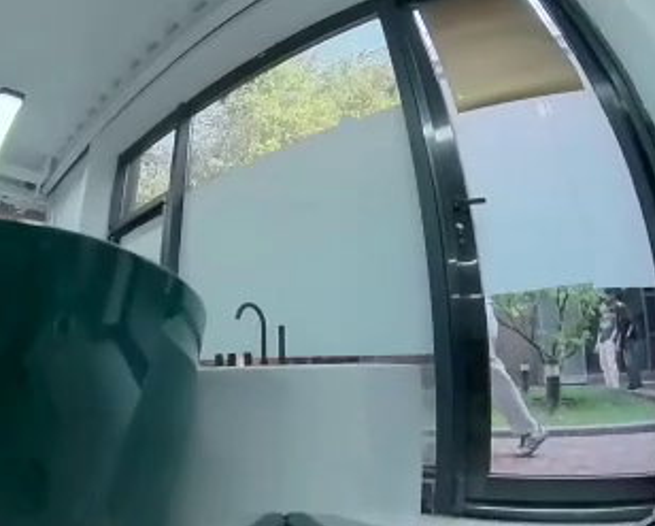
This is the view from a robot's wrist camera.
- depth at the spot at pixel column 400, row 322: 60.3 inches
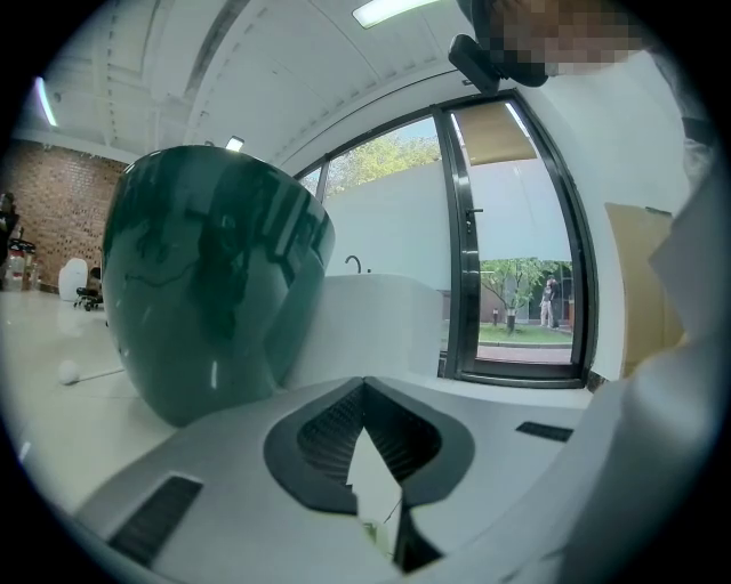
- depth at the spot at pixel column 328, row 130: 86.5 inches
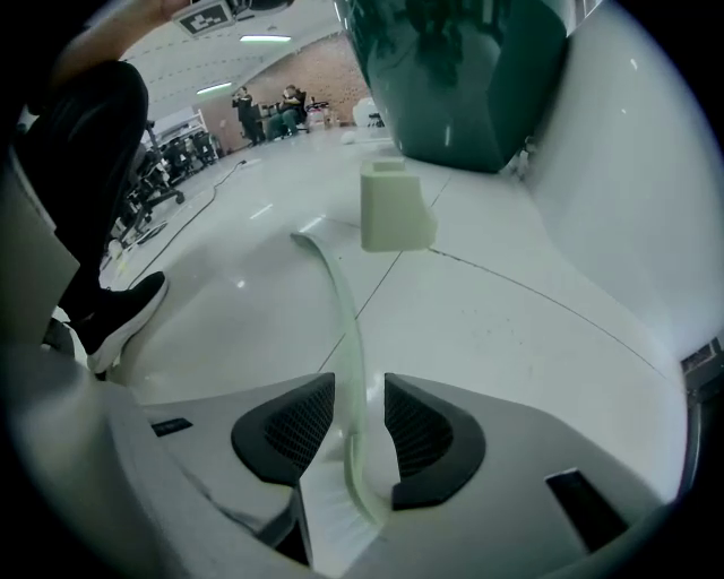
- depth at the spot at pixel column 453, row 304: 8.2 inches
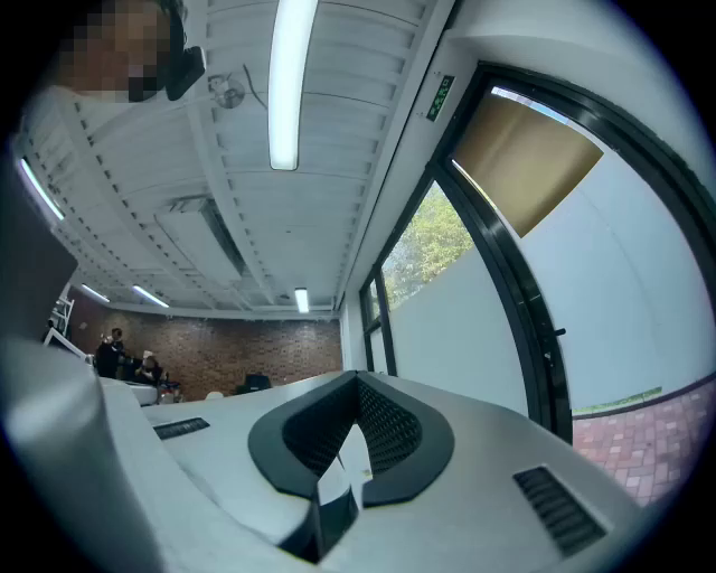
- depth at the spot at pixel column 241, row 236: 87.8 inches
